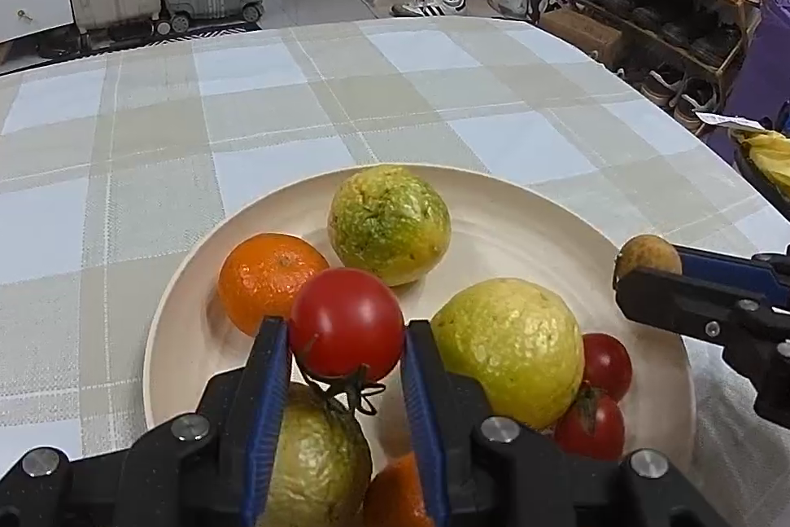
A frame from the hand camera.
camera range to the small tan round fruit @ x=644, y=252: 16.6 centimetres
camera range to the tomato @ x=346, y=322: 11.2 centimetres
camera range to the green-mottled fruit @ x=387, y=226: 21.4 centimetres
